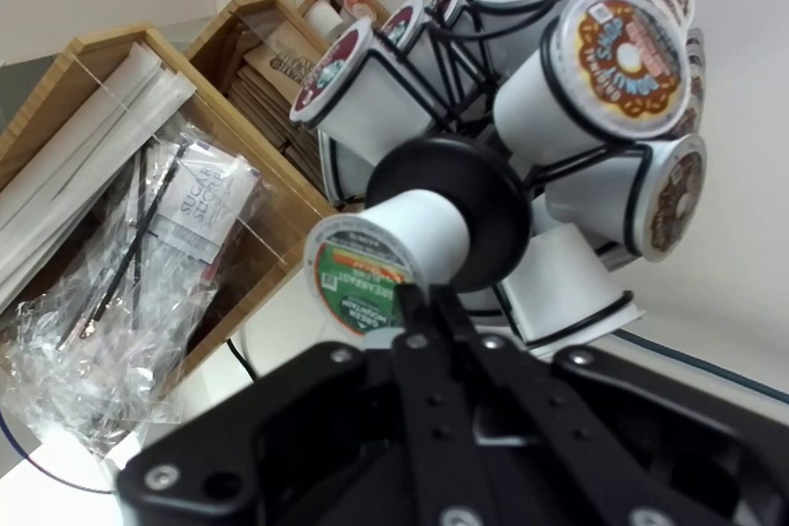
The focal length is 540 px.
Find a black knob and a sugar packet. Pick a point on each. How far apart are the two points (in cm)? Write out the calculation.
Black knob: at (486, 191), depth ≈ 19.1 cm
Sugar packet: at (204, 197), depth ≈ 31.5 cm
Gap in the image plane ≈ 12.9 cm
Depth gap = 31.5 - 19.1 = 12.4 cm
Total distance = √(gap in the image plane² + depth gap²) = √(12.9² + 12.4²) = 17.9 cm
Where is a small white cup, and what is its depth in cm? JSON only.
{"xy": [391, 256], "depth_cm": 16.5}
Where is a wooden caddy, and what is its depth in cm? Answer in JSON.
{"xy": [296, 208], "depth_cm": 31.6}
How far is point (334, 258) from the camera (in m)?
0.179
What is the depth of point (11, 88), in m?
0.750
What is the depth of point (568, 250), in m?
0.214
